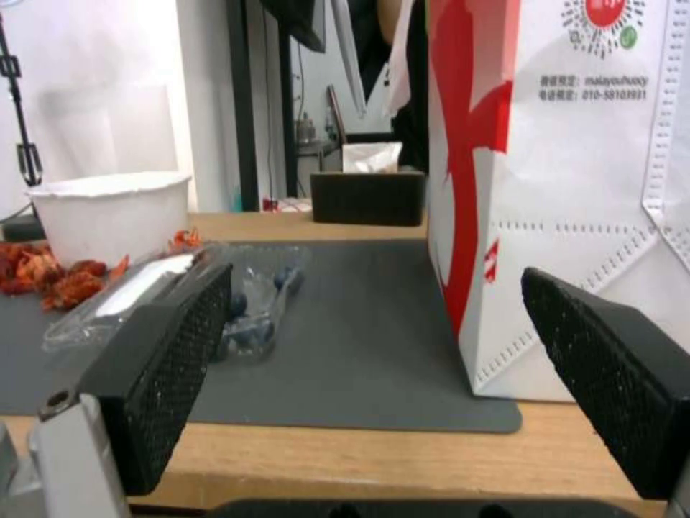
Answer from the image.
The spot at pixel (346, 293) lies at roughly 41.5 cm from the camera.
The spot at pixel (670, 224) lies at roughly 18.5 cm from the camera.
The spot at pixel (374, 214) lies at roughly 70.0 cm from the camera.
The spot at pixel (277, 77) lies at roughly 132.1 cm from the camera.
The spot at pixel (243, 197) lies at roughly 101.8 cm from the camera.
